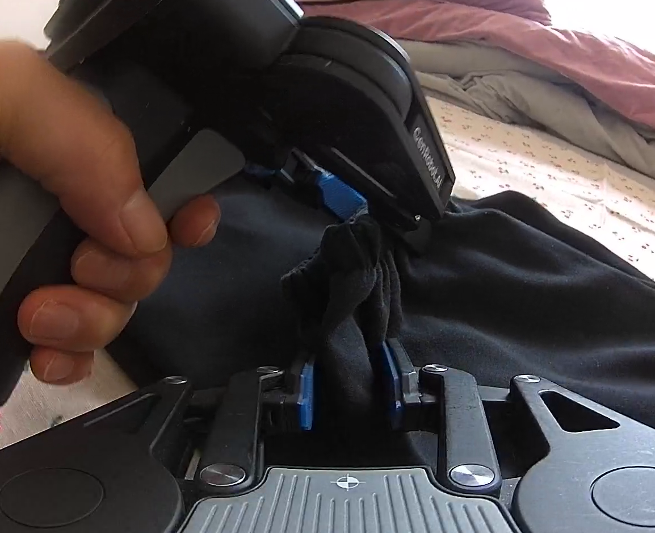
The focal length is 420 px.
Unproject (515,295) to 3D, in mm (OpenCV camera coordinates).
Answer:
(81, 13, 170)

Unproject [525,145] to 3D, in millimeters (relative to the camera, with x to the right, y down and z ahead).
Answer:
(237, -145, 455)

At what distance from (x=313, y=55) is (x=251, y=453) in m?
0.087

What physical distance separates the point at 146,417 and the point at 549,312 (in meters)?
0.160

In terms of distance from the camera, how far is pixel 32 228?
8.8 cm

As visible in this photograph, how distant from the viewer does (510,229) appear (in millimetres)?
195

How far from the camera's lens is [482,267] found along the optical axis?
0.180 metres

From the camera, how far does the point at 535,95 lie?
54.0cm

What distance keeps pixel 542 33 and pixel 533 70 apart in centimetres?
6.4

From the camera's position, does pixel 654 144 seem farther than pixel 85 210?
Yes

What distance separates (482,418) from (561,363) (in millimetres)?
99

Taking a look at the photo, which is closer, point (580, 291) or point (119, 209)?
point (119, 209)

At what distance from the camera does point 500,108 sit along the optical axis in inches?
22.49

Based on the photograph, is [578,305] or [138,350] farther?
[578,305]

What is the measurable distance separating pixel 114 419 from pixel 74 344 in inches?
1.47

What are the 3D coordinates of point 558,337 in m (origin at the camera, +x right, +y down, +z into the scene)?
(0.097, 0.031, 0.159)

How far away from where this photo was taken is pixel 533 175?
370 mm

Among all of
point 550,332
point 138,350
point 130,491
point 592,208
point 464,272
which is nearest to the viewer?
point 130,491

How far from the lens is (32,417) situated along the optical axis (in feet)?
0.390

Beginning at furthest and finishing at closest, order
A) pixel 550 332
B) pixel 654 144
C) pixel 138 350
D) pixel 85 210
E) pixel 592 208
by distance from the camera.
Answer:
1. pixel 654 144
2. pixel 592 208
3. pixel 550 332
4. pixel 138 350
5. pixel 85 210

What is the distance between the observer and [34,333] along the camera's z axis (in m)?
0.089

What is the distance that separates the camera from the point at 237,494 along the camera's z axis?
0.055 meters

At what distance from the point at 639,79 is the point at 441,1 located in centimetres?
35.6
